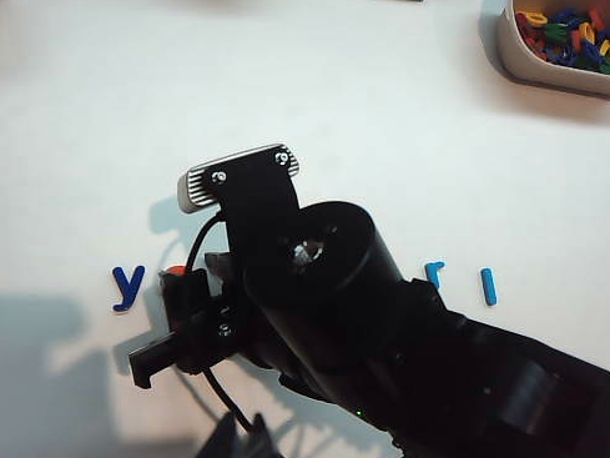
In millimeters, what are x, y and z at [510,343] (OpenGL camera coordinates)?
(90, -50, -253)

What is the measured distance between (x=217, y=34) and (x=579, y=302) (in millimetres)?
403

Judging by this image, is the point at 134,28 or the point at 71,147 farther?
the point at 134,28

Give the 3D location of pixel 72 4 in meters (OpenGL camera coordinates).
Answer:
(-0.195, 0.189, -0.469)

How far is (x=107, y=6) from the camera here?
0.477 meters

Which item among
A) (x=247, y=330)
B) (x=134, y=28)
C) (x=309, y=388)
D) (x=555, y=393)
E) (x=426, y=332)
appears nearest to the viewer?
(x=555, y=393)

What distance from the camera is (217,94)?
481 mm

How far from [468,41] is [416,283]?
0.399 metres

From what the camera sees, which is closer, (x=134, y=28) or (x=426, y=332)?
(x=426, y=332)

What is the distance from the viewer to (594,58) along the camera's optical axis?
0.578 metres

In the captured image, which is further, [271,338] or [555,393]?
[271,338]

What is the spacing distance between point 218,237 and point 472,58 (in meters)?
0.322

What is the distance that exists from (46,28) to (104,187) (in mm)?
146

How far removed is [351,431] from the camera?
0.428 meters

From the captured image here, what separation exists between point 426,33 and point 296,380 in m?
0.393

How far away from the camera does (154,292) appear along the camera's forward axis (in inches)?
16.51

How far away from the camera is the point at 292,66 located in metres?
0.509

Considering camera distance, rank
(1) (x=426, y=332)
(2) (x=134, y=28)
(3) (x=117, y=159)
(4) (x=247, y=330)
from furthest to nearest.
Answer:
(2) (x=134, y=28)
(3) (x=117, y=159)
(4) (x=247, y=330)
(1) (x=426, y=332)

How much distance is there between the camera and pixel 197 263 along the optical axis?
0.434m

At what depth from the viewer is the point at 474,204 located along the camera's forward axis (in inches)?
20.40

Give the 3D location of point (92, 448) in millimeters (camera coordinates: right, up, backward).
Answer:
(-140, -145, -380)

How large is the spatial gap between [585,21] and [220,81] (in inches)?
15.40

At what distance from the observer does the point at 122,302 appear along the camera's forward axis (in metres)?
0.409
